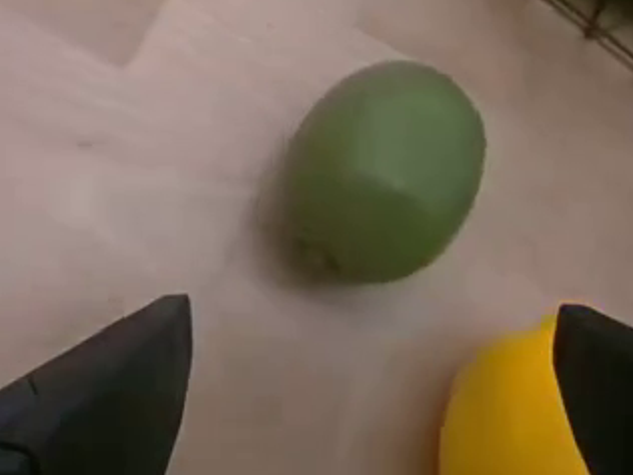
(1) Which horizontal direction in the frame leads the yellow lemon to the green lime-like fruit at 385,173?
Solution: Left
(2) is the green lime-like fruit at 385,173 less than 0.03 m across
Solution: Nope
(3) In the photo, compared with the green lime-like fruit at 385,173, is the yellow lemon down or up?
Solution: Down
